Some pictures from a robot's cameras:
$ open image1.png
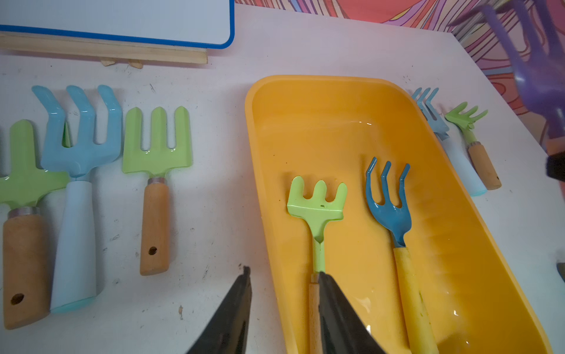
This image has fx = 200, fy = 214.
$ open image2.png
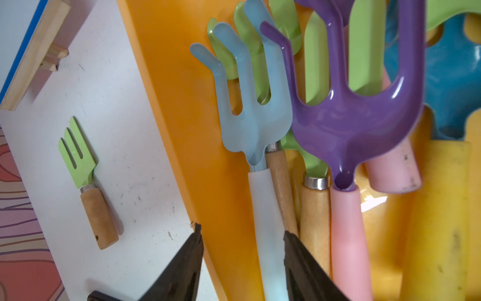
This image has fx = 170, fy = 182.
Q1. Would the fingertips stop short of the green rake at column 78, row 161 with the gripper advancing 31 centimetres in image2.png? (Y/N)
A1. N

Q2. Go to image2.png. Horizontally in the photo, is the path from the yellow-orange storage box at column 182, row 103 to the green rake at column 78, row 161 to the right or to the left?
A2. left

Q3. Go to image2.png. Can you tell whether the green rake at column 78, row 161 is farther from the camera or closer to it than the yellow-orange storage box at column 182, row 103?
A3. farther

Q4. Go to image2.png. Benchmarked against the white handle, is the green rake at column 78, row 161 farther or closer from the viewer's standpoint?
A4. farther

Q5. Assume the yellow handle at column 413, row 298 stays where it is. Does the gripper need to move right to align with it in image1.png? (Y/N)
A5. Y

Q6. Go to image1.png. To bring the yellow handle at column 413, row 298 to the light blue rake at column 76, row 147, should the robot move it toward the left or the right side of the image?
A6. left

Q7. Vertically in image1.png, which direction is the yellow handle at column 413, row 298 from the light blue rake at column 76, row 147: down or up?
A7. down

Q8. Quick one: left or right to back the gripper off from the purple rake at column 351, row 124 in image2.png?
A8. left

